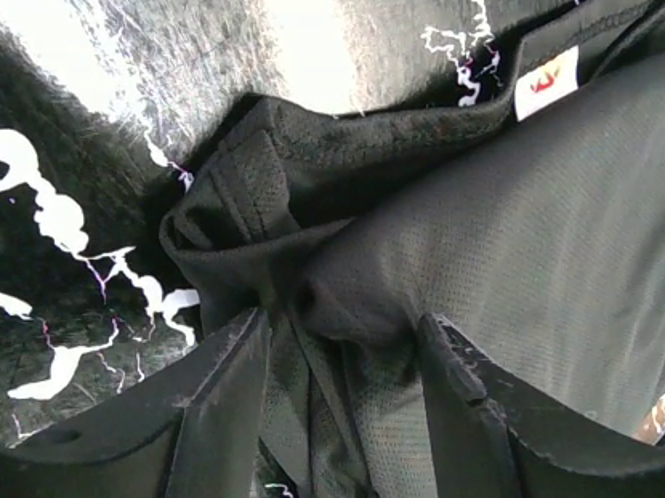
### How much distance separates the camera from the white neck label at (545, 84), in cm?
19.7 centimeters, roughly.

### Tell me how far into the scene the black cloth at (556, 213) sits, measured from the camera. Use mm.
187 millimeters, roughly.

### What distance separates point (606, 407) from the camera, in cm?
Depth: 26.3 centimeters.

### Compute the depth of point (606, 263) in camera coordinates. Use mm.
Looks like 221 millimeters.

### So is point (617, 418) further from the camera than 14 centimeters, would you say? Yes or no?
Yes.

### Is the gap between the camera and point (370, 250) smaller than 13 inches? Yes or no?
Yes.

